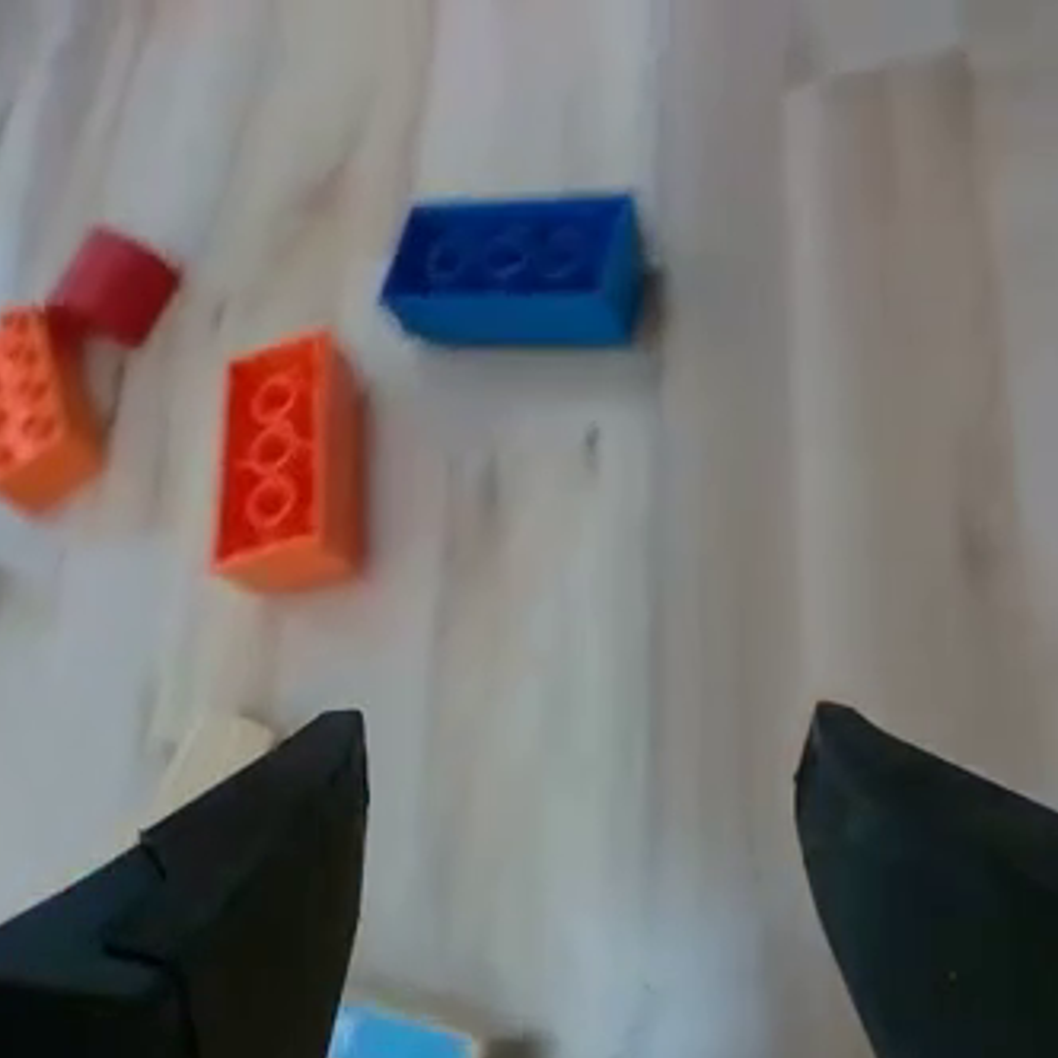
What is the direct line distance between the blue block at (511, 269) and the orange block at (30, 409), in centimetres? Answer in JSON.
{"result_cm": 15.9}

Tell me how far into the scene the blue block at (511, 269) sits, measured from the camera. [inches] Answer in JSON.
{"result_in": 10.2}

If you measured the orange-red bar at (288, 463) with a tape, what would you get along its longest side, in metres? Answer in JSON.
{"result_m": 0.069}

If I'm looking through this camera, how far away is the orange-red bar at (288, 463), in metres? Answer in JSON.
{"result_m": 0.263}

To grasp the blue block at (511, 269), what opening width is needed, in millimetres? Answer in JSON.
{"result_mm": 38}

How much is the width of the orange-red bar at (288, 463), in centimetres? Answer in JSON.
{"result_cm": 3.8}

